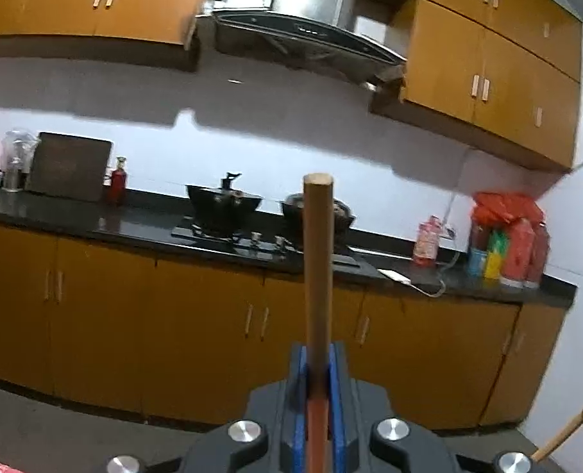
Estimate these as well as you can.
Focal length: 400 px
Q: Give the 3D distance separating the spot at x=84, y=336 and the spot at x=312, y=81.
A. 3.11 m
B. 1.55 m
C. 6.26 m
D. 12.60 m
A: B
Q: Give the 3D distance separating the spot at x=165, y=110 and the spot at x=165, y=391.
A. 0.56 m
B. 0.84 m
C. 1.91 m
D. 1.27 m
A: D
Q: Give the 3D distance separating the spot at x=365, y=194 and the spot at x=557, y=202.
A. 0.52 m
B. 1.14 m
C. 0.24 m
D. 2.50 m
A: B
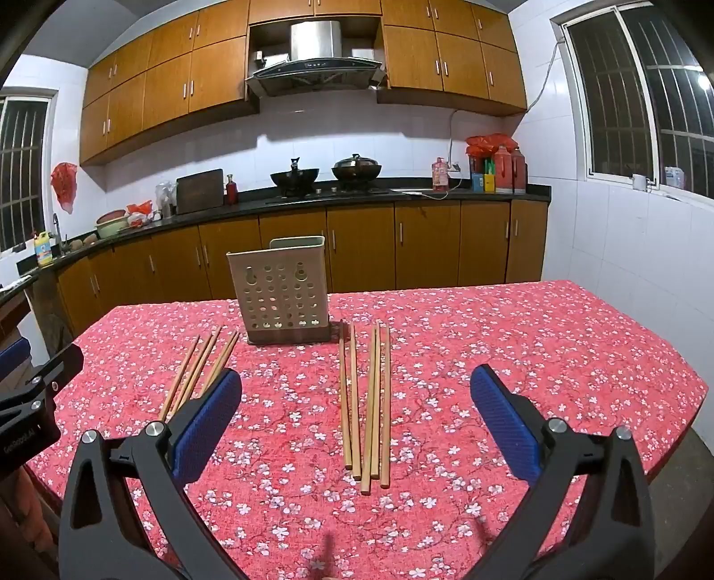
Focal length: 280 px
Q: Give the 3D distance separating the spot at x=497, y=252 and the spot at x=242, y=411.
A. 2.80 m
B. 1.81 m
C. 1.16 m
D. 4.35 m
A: B
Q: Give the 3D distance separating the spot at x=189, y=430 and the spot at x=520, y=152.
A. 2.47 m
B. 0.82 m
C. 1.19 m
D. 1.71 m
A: A
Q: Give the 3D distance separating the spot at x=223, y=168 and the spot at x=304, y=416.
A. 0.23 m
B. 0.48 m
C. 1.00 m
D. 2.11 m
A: D
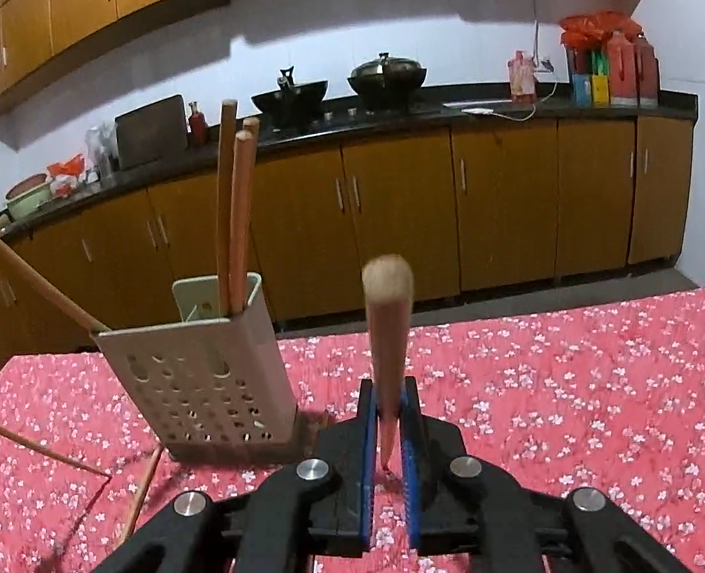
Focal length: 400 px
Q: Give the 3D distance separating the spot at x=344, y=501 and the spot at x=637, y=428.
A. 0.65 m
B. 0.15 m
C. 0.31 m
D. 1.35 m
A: C
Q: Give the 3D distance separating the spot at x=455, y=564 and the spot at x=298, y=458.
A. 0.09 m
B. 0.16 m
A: B
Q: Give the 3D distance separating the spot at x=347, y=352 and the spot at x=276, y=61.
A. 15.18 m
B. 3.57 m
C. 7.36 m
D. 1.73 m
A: D
